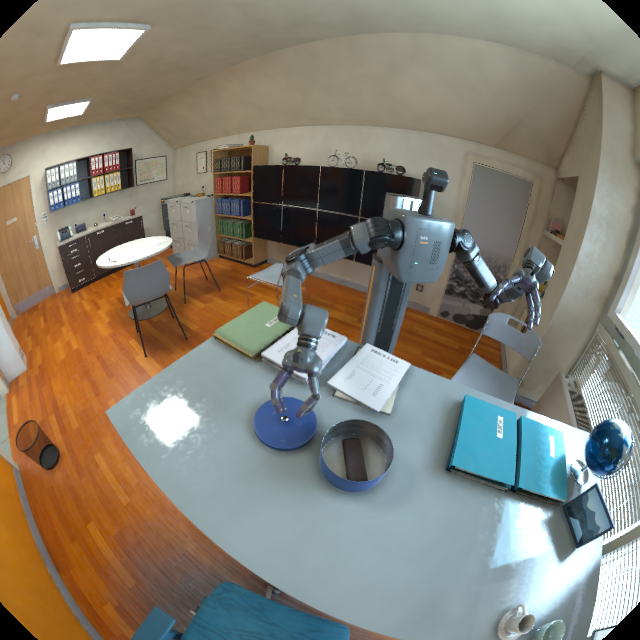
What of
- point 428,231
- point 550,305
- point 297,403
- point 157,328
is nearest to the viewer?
point 297,403

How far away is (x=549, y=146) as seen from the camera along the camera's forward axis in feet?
4.02

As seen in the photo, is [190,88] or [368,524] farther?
[190,88]

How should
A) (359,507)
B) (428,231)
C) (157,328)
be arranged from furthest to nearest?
(157,328) → (428,231) → (359,507)

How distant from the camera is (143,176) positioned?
137.90 inches

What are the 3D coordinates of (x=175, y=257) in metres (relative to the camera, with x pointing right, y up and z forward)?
(-1.726, 0.747, 2.679)

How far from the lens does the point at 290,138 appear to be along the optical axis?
267.2cm

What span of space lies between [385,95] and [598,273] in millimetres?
2300

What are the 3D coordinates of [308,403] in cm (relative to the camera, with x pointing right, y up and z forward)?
(-3.0, -21.9, 65.0)

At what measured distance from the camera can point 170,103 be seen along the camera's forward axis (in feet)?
7.95

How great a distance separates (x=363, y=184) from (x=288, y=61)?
5.056ft

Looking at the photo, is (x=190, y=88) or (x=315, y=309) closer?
(x=315, y=309)

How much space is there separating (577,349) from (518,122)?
1917 millimetres

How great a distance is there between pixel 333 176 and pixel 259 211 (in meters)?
1.13

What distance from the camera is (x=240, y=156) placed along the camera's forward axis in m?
2.85

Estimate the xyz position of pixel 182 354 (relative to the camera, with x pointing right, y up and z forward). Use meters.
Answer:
(-1.196, -0.300, 2.005)

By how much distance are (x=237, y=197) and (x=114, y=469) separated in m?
3.75

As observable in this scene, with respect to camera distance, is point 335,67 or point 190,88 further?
point 190,88

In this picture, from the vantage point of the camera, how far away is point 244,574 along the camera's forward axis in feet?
2.46

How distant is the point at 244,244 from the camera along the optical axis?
3.61 metres

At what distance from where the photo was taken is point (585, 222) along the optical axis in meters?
0.94

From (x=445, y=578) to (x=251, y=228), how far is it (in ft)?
12.93

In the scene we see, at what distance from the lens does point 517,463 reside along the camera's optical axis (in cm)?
58.1
